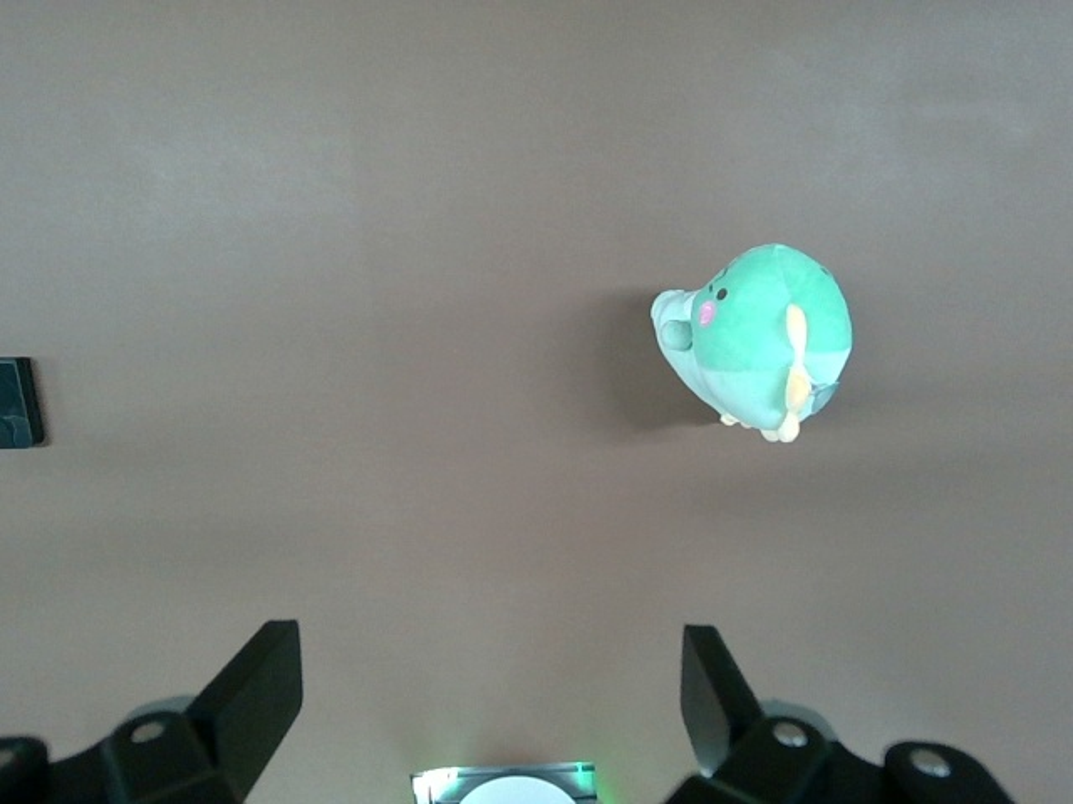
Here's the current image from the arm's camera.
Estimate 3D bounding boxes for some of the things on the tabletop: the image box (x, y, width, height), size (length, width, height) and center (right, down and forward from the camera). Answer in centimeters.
teal plush toy: [652, 245, 200, 197], [11.4, 10.1, 18.5], [15.1, -5.5, 49.3] cm

